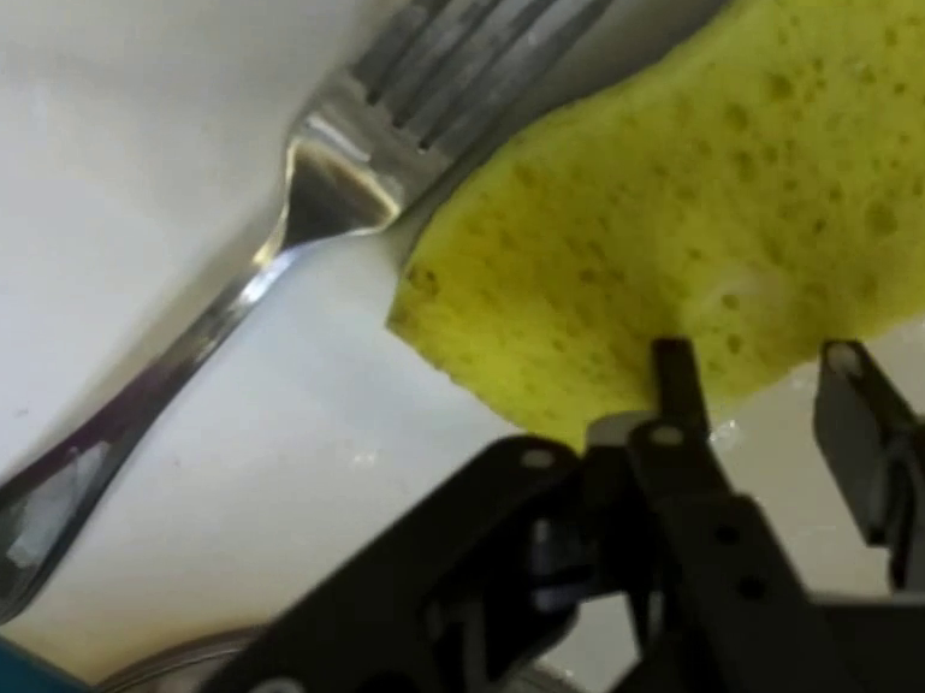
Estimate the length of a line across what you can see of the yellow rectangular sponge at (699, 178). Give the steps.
Physical size ≈ 6.4 cm
Opposite edges: (618, 84), (837, 338)
Apparent size = sqrt((837 - 618)^2 + (338 - 84)^2) = 335 px
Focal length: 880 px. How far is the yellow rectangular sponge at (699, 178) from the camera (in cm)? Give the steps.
Depth = focal length * physical size / apparent size = 880 * 6.4 / 335 = 16.8 cm
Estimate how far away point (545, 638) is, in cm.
12.0
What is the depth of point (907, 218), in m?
0.161
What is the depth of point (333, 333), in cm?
18.7
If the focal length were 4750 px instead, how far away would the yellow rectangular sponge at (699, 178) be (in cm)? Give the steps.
Depth = focal length * physical size / apparent size = 4750 * 6.4 / 335 = 90.7 cm
